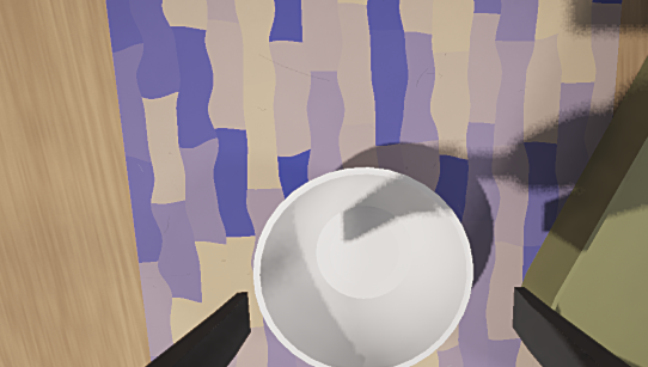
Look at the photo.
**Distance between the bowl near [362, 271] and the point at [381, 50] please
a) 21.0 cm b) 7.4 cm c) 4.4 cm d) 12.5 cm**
d)

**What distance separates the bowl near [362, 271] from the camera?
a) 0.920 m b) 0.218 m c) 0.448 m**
b)

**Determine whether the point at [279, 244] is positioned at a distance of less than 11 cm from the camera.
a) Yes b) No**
b)

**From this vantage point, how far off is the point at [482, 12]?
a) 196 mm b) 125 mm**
a)

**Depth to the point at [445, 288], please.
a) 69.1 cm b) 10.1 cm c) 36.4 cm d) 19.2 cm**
d)

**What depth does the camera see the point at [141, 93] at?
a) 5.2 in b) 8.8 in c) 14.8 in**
b)

